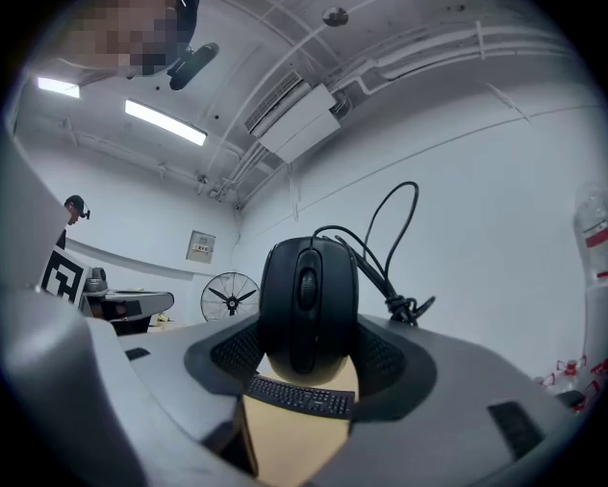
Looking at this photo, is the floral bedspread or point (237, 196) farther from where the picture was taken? I don't see the floral bedspread anywhere in the frame.
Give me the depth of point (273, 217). 7 ft
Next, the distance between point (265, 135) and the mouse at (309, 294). 6 ft
